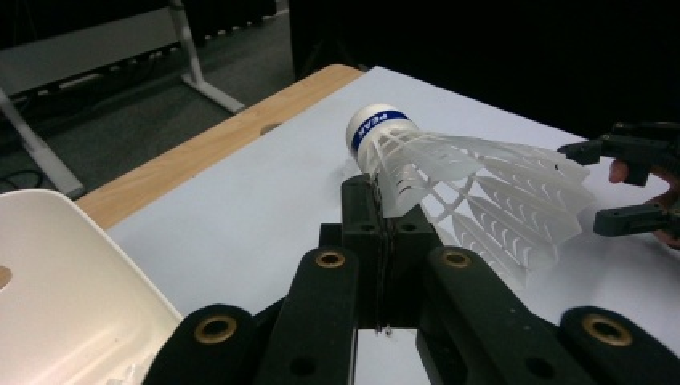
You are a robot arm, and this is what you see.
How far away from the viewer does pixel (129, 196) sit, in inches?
16.9 inches
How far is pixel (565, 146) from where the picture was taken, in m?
0.333 meters
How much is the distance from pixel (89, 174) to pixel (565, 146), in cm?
158.6 centimeters
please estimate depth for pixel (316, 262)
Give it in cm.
7.3 centimeters
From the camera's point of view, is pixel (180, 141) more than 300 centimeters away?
no
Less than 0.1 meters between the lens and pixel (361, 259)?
yes
